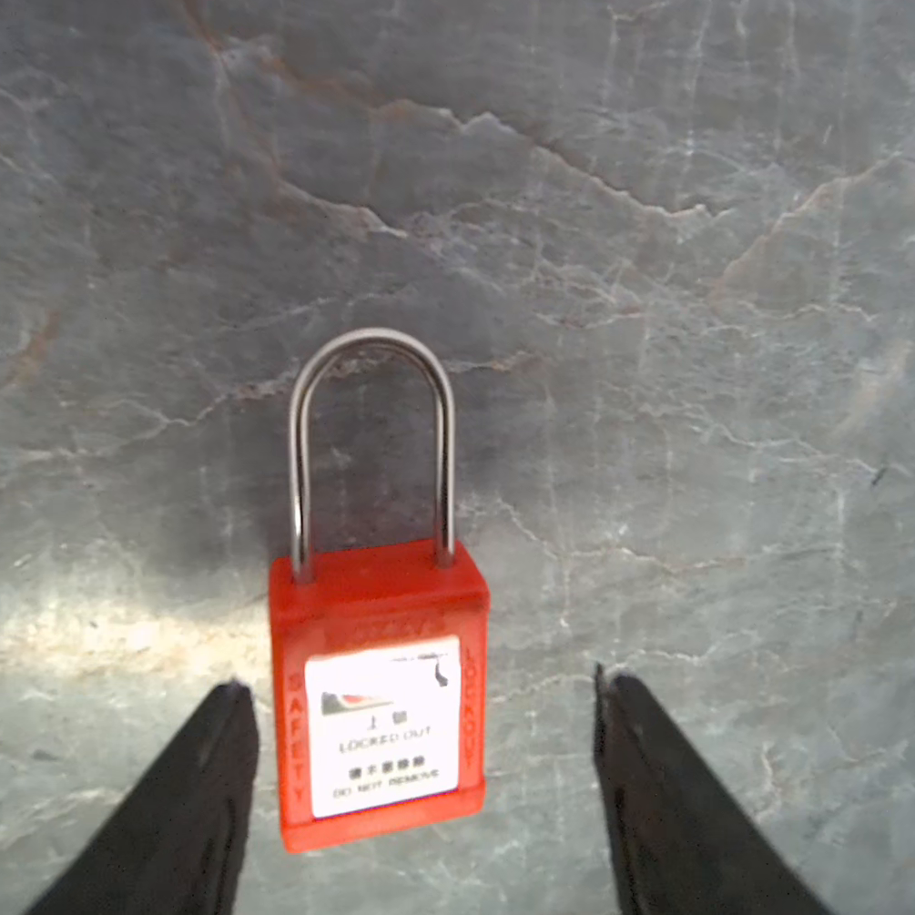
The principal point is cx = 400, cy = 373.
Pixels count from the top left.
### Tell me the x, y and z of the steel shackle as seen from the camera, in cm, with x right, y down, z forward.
(-0.8, -0.6, 11.7)

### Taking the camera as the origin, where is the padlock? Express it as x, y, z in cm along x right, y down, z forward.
(-0.7, 3.9, 10.6)

